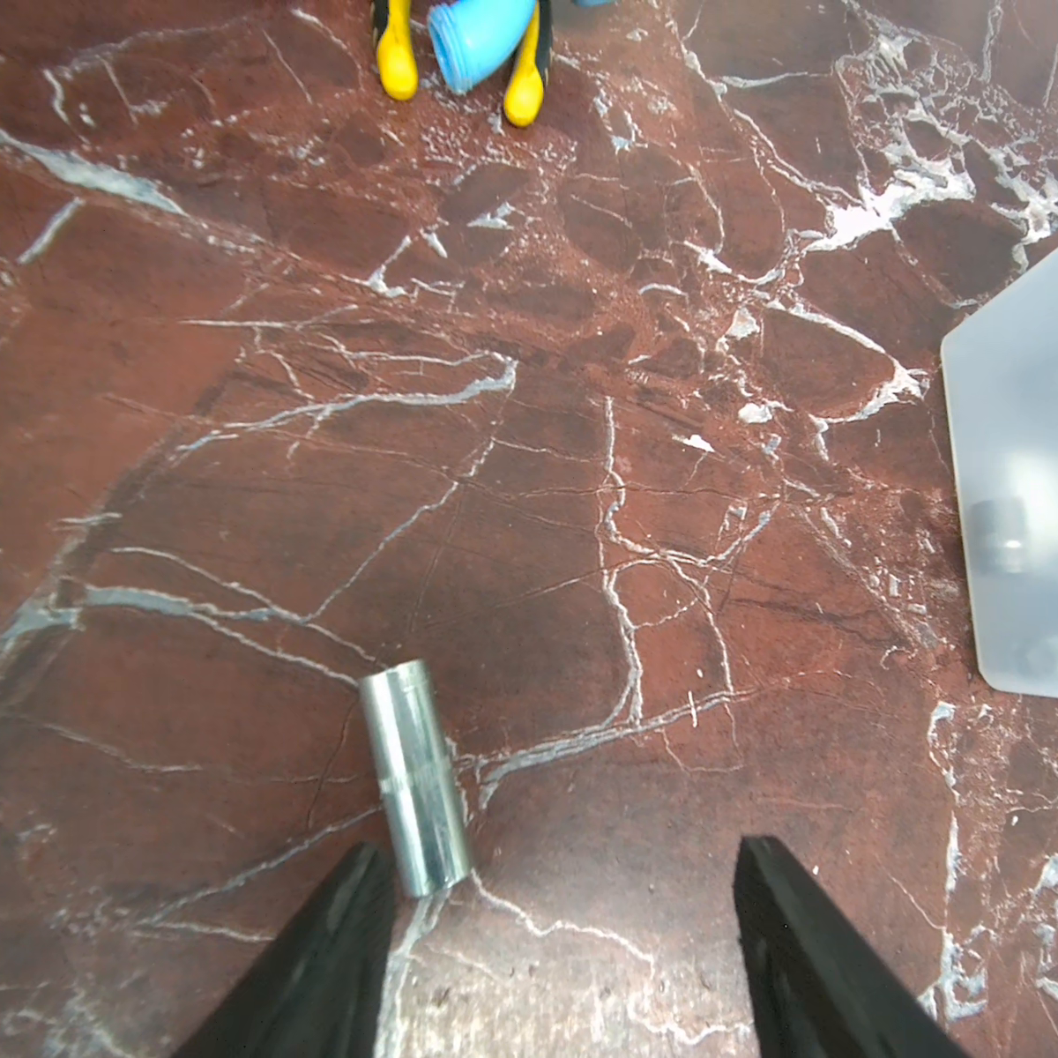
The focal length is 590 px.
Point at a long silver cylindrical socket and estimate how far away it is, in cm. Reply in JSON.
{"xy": [409, 747], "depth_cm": 13.7}
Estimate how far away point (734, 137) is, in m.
0.23
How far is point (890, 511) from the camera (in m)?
0.22
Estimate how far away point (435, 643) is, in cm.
15.8
